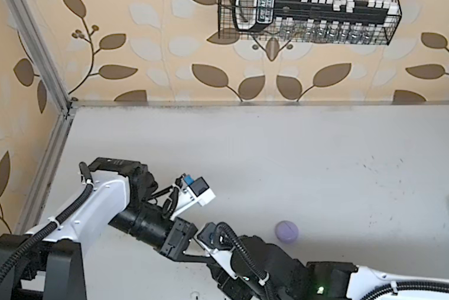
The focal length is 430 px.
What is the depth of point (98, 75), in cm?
119.5
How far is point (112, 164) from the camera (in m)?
0.673
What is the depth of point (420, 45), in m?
1.108
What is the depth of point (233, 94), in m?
1.248
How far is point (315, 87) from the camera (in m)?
1.226
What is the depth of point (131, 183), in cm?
65.9
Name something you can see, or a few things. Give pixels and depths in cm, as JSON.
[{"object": "purple earbud charging case", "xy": [286, 231], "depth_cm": 96.7}]
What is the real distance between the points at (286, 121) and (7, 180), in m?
0.709
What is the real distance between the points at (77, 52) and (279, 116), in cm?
56.4
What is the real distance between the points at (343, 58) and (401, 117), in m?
0.239
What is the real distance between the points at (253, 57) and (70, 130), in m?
0.533
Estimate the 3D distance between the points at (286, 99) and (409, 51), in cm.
34.8
